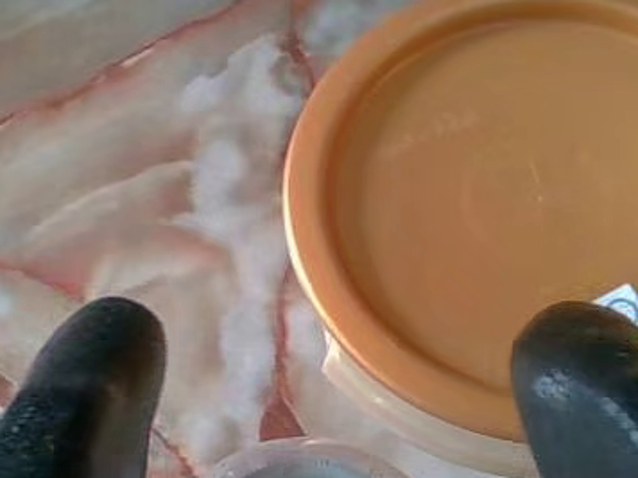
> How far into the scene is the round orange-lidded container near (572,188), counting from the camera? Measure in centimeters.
18.6 cm
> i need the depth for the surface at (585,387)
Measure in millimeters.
84 mm
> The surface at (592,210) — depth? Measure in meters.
0.183 m
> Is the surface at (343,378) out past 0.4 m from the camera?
no
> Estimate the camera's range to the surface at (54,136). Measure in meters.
0.275 m
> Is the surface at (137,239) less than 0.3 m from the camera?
yes
